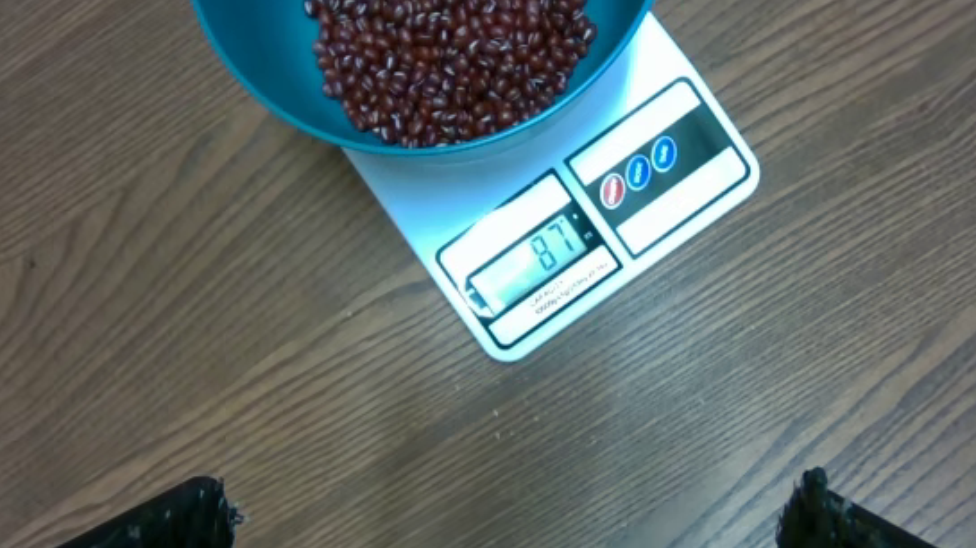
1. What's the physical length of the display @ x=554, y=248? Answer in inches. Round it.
2 inches
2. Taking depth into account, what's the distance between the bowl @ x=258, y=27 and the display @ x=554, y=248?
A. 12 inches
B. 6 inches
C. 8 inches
B.
